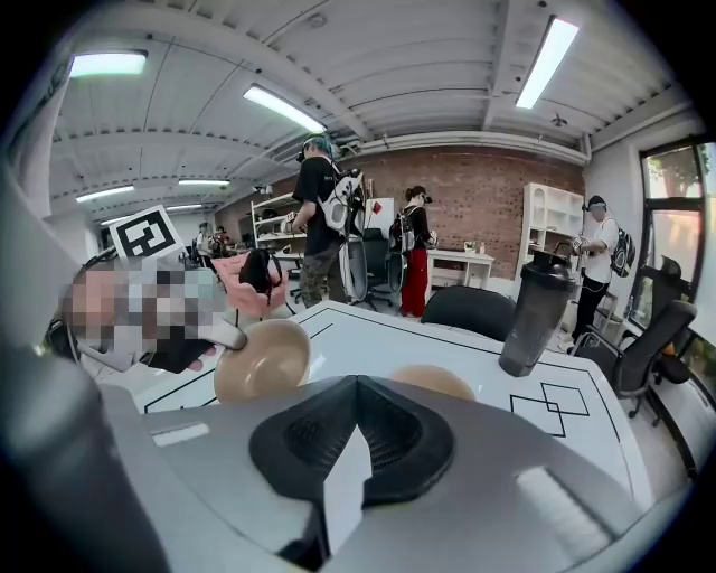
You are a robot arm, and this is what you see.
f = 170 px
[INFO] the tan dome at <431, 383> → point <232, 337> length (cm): 26.1
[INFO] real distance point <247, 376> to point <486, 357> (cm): 41.1
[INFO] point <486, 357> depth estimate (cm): 28.3
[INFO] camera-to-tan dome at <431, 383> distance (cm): 20.8
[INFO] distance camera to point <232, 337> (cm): 16.4
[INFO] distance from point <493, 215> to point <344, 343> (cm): 321.5
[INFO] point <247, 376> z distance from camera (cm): 17.3
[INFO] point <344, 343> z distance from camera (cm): 36.4
